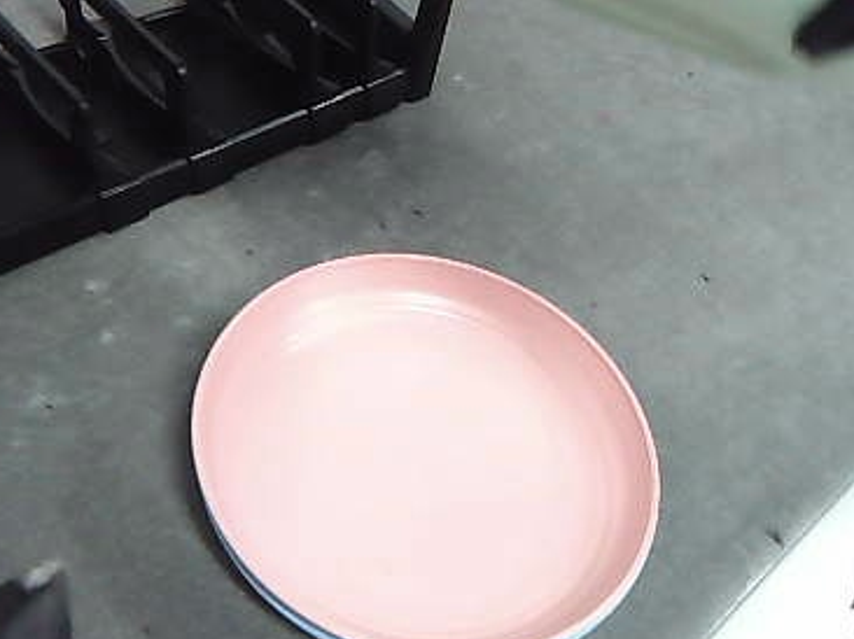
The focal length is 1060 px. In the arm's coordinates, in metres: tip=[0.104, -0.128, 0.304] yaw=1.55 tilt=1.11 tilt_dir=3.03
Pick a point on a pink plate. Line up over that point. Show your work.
Pink plate: at (425, 455)
Spot straight below the gripper: below the picture
Gap right in the picture ≈ 0.031 m
Gap up in the picture ≈ 0.220 m
Picture right, in the arm's axes = (cos(yaw), sin(yaw)) = (cos(1.55), sin(1.55)) = (0.021, 1.000)
Picture up, in the arm's axes = (-sin(yaw), cos(yaw)) = (-1.000, 0.021)
Move = gap right · picture right + gap up · picture up = 0.031 · (0.021, 1.000) + 0.220 · (-1.000, 0.021) = (-0.219, 0.036) m
Target = tip + move = (0.104, -0.128) + (-0.219, 0.036) = (-0.115, -0.092) m
Length of the move = √((-0.219)² + 0.036²) = 0.222 m
Lined up to begin with (within 0.02 m)? 0.222 ≥ 0.02, so no
